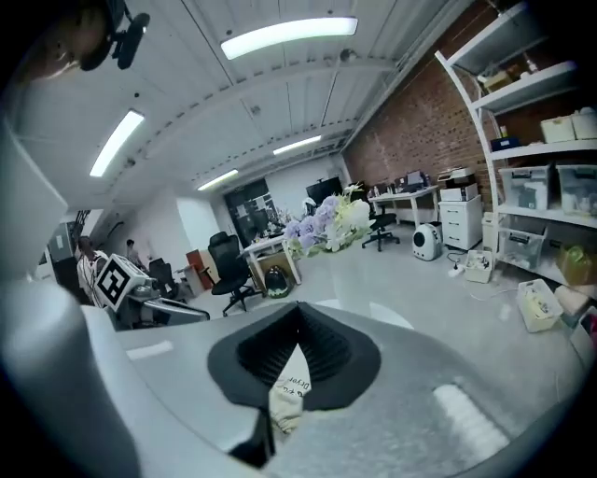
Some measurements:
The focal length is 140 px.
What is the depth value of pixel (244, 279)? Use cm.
Roughly 171.0 cm.
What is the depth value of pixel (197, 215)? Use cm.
Roughly 337.3 cm.
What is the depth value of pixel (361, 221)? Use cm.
Roughly 24.9 cm.
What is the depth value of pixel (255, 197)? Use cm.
Roughly 451.4 cm.
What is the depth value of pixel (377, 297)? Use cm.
Roughly 120.8 cm.
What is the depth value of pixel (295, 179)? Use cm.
Roughly 453.5 cm.
